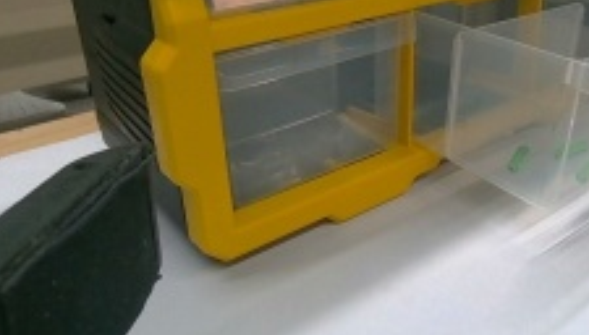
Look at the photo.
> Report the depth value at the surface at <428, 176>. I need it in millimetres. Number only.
351
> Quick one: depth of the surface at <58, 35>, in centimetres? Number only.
134.1
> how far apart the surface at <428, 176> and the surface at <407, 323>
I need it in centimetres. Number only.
12.7
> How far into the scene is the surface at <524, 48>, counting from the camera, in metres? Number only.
0.244
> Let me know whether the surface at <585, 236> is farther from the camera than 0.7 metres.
No
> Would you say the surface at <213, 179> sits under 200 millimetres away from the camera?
No
